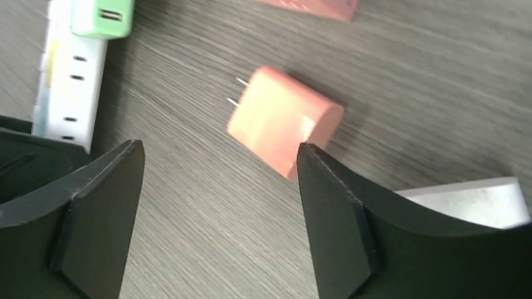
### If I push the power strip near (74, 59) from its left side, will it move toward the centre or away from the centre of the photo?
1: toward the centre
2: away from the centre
1

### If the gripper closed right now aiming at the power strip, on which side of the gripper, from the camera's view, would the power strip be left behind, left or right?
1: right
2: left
2

